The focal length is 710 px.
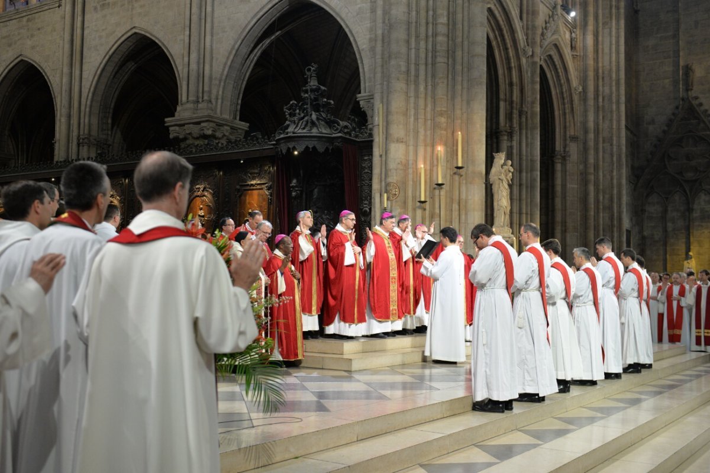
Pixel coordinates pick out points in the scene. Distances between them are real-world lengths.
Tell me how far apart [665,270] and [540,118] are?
7393 mm

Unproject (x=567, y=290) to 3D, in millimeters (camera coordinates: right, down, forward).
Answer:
(2508, 644, 8422)

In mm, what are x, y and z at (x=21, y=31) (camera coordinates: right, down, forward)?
(-10147, -6237, 21641)

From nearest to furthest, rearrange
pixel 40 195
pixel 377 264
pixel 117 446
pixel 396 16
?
pixel 117 446 → pixel 40 195 → pixel 377 264 → pixel 396 16

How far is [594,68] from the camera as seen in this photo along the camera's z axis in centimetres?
2381

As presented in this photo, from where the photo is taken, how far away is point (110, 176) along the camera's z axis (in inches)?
713

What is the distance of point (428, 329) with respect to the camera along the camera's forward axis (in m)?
9.23

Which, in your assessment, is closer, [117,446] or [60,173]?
[117,446]

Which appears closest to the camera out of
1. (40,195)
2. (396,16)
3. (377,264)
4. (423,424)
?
(40,195)

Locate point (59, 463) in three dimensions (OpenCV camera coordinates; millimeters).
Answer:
(-1275, 981, 3074)

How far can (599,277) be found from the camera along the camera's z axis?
9.36m

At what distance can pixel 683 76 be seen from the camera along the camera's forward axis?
2598 cm

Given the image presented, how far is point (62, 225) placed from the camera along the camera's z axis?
3.16m

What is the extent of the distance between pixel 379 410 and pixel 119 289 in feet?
11.3

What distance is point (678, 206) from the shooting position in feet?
83.6

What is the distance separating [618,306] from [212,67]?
11.8 meters

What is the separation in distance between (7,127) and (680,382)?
21.1 metres

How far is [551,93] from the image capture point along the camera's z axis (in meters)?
22.7

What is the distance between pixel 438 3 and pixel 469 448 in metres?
10.5

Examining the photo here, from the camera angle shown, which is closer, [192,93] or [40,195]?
[40,195]

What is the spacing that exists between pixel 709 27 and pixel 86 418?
2801 centimetres

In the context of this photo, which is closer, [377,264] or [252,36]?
[377,264]

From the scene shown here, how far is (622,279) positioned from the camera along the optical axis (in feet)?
35.4
